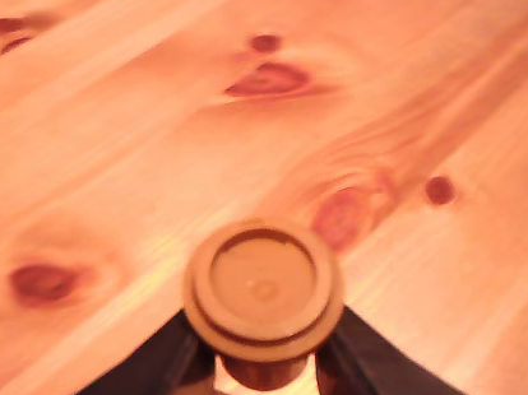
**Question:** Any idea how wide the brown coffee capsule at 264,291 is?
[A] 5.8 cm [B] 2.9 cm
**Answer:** B

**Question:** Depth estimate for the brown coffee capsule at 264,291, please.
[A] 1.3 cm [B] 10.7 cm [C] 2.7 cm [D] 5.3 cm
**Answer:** B

